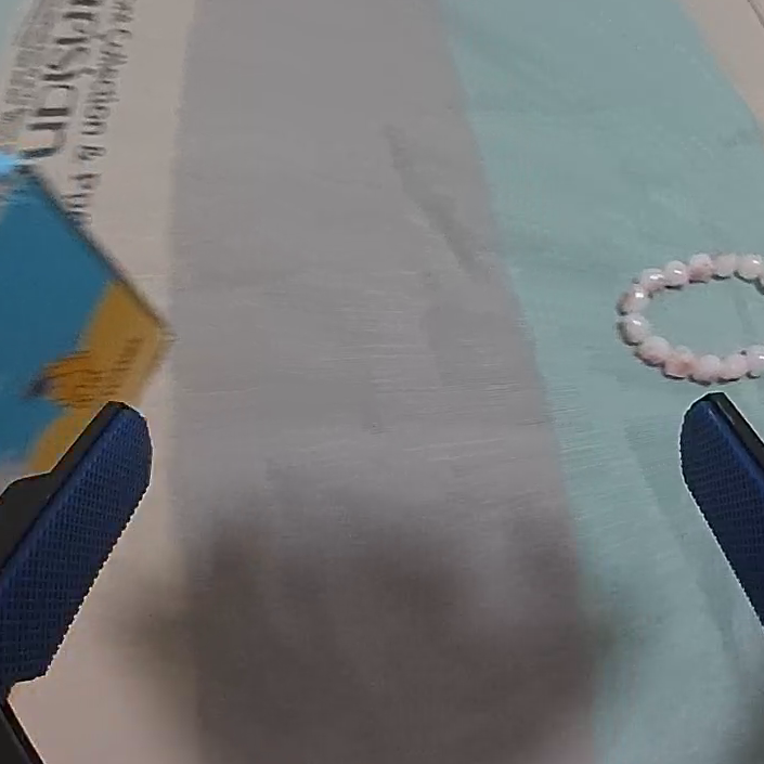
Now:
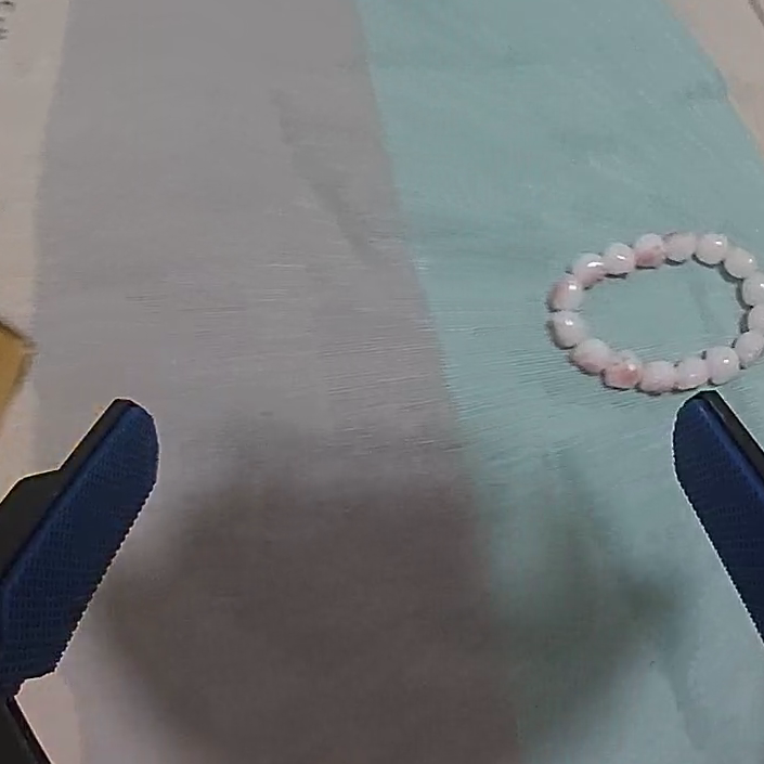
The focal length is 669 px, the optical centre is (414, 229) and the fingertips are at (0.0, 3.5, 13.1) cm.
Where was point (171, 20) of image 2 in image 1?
[286, 58]
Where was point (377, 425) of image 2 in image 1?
[481, 406]
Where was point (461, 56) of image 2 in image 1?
[543, 103]
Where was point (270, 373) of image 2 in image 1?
[388, 360]
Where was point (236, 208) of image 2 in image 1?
[355, 223]
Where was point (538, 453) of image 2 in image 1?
[611, 428]
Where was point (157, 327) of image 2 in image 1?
[287, 320]
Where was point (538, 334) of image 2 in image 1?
[610, 332]
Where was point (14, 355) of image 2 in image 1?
[154, 340]
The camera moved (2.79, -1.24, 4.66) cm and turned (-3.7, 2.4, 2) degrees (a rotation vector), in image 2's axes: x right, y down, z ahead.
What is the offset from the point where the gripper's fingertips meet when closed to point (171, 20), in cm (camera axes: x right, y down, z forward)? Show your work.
Same point in image 1: (286, 58)
Lens distortion: too large to triangulate
Estimated depth ~ 28.9 cm
Right of the camera ~ -11.4 cm
Down from the camera ~ -9.8 cm
Offset = (right, down, depth) - fingertips = (-11.4, -9.8, 28.9) - (0.0, 3.5, 13.1) = (-11.4, -13.3, 15.8) cm
Would closing now pinch that exact spot? no
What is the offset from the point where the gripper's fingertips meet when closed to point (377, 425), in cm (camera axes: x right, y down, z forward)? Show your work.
Same point in image 1: (481, 406)
Lens distortion: small
With the camera's turn undone = (481, 406) rotated by (3.7, -2.4, -2) degrees = (457, 358)
Parallax in x = 457 - 377 = 80 px
Pixels from centre = 457 - 414 = 43 px
Depth = (focal length * move right - pixels from centre * move ahead) / parallax = (669 * 2.79 - 43 * 4.66) / 80 = (1866.51 - 200.38) / 80 = 1666.13 / 80 = 20.8 cm
Right of the camera ~ -1.2 cm
Down from the camera ~ 6.3 cm
Offset = (right, down, depth) - fingertips = (-1.2, 6.3, 20.8) - (0.0, 3.5, 13.1) = (-1.2, 2.8, 7.7) cm
Would closing now pinch that exact spot? no
